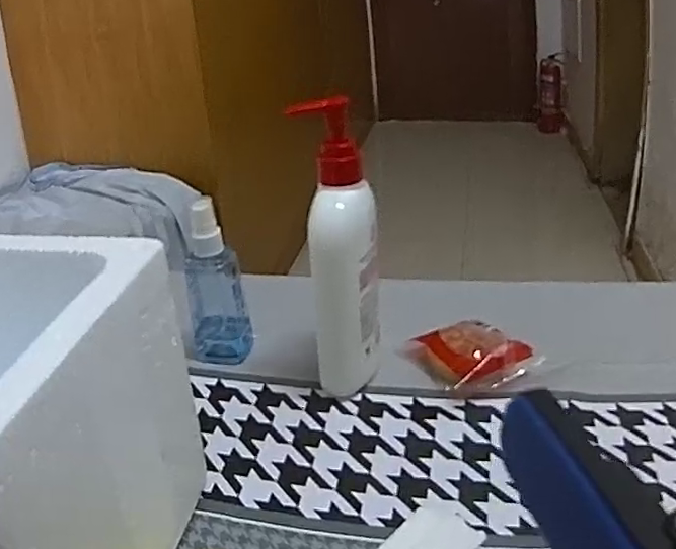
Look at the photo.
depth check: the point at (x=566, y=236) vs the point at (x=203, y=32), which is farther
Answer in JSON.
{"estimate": "point at (x=566, y=236)"}
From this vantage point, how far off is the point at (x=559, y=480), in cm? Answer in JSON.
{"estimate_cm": 9}
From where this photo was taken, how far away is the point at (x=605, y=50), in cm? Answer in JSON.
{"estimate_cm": 244}
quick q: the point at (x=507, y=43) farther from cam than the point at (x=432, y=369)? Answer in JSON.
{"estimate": true}
